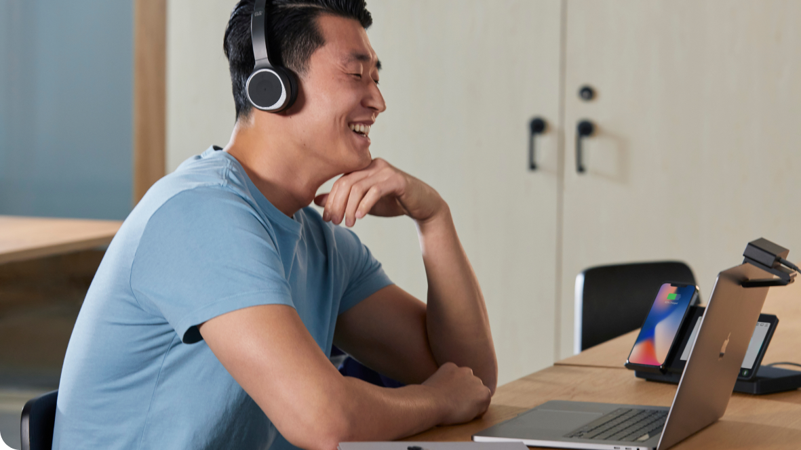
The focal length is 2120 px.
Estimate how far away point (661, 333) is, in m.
3.020
